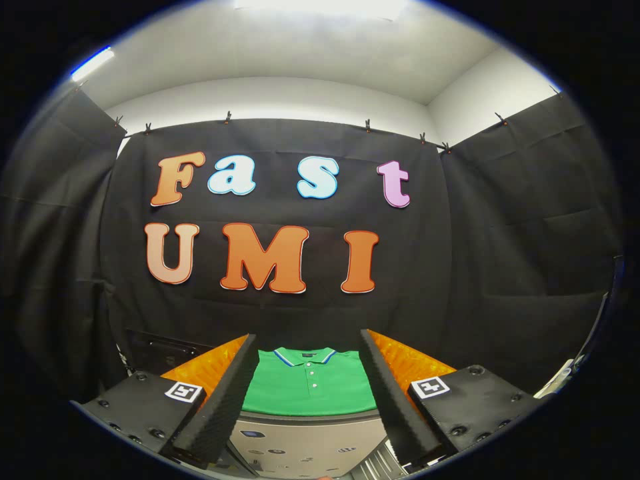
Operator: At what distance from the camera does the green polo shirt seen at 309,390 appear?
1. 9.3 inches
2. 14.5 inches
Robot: 2
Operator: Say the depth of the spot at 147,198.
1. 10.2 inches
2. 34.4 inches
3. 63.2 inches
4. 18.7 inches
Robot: 2
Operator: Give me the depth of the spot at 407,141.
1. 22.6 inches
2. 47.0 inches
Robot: 2
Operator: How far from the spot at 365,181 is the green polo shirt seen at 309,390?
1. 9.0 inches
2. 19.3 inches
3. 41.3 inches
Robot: 3
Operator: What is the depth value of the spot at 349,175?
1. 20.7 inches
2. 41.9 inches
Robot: 2
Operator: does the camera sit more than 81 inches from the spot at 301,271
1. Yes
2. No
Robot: 2
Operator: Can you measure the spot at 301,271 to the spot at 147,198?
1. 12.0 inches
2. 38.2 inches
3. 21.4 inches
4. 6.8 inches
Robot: 2
